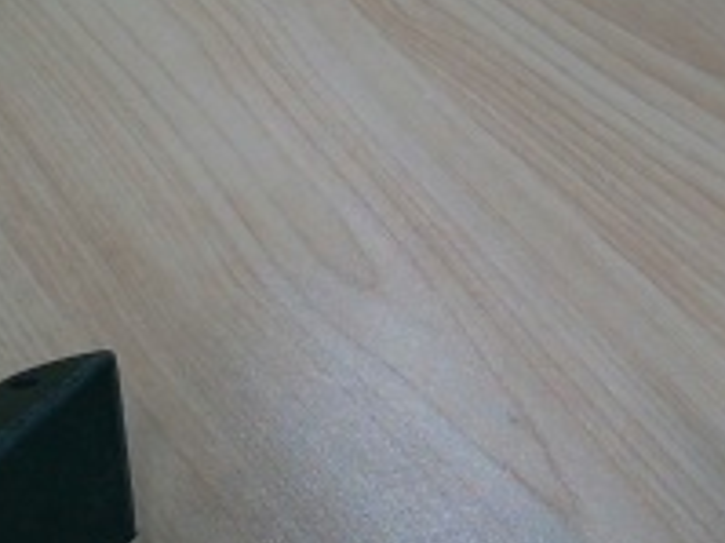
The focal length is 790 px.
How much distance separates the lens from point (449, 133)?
0.163 meters

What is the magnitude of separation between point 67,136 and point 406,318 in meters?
0.066

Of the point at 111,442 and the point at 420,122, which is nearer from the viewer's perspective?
the point at 111,442

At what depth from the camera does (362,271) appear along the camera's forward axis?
0.136 metres

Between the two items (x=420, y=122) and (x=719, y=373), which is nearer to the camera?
(x=719, y=373)

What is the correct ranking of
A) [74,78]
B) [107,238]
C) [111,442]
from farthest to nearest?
[74,78], [107,238], [111,442]

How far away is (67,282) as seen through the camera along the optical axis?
0.406 feet

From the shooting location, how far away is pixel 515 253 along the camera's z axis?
0.145 metres

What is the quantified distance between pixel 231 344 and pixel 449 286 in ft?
0.129

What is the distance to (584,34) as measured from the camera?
196 mm

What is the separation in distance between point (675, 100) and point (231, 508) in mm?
143

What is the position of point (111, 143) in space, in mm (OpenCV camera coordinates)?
(-43, -22, 143)

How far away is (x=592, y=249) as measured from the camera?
15.0cm

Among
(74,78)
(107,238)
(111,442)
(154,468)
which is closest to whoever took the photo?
(111,442)

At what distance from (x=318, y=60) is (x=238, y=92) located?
0.068ft

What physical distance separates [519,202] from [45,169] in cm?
8.5

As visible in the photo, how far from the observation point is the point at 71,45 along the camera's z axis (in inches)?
6.17

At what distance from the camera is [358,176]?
15.0 cm

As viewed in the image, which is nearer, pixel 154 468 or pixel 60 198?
pixel 154 468

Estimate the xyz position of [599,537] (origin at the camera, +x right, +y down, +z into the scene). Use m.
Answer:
(0.035, 0.040, 0.113)

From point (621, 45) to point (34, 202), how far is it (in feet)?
0.462

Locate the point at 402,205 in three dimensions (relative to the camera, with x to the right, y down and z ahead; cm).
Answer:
(0.8, -1.2, 14.7)

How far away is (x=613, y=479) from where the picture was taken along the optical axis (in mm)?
120
